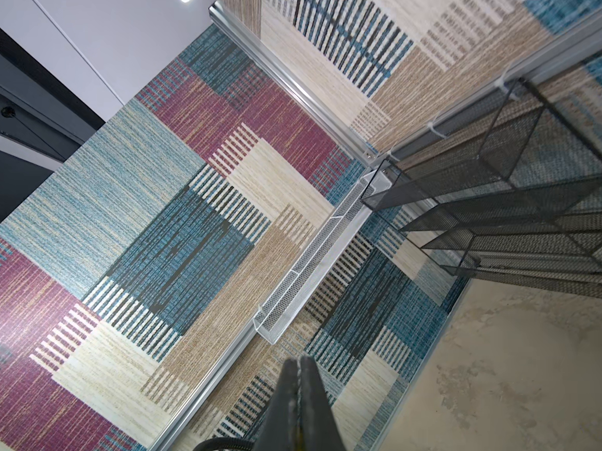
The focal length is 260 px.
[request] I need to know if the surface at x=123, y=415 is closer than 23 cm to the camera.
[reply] no
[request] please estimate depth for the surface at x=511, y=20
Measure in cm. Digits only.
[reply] 32.5
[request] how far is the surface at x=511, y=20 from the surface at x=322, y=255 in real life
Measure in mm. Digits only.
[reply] 488
